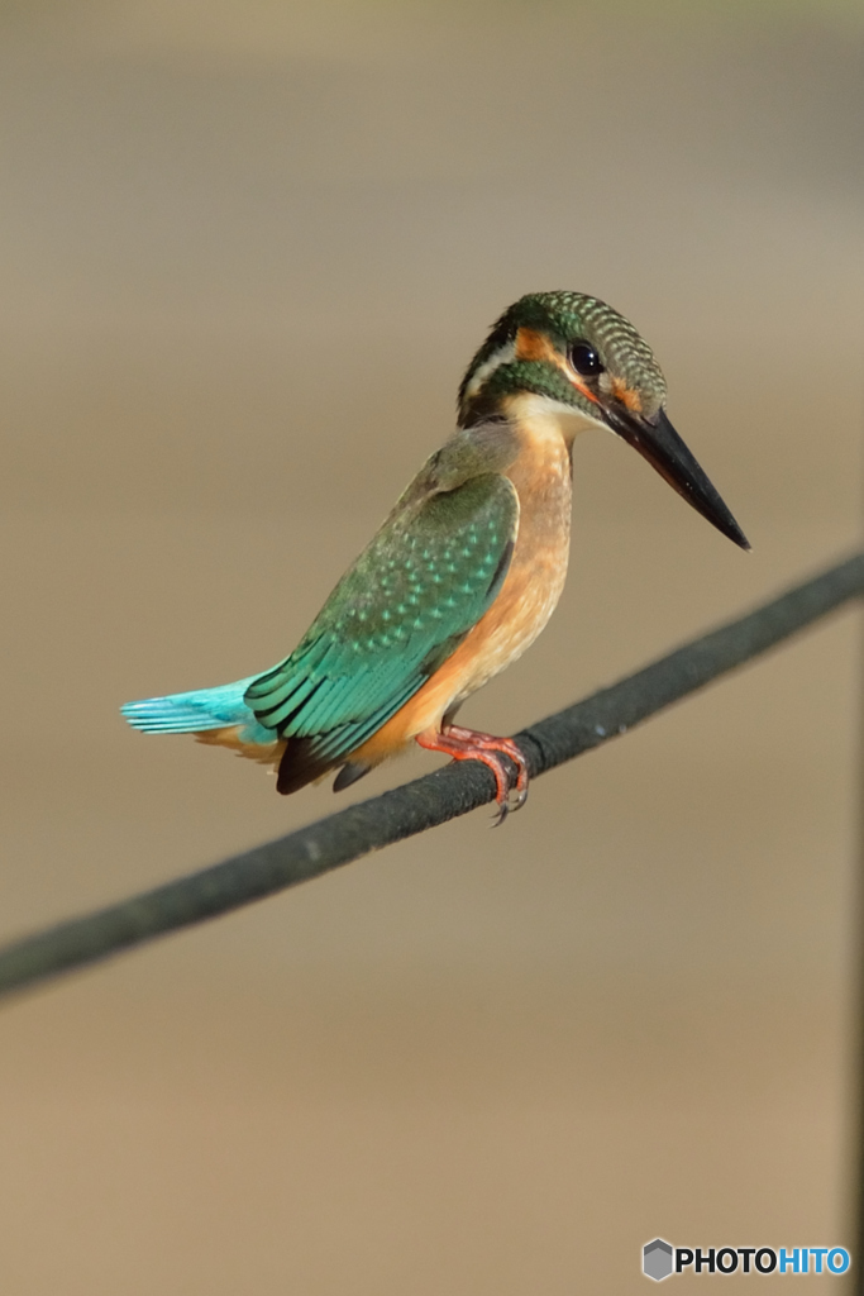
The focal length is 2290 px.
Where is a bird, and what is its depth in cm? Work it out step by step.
Location: (453, 561)
Opposite edges: (277, 790), (640, 338)
Size in pixels = sqrt((640 - 277)^2 + (790 - 338)^2) = 580 px
True size: about 11.1 cm
Depth = focal length * true size / size in pixels = 2290 * 11.1 / 580 = 43.8 cm
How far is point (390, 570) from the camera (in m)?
0.445
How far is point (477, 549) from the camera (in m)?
0.437
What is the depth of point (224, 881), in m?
0.293
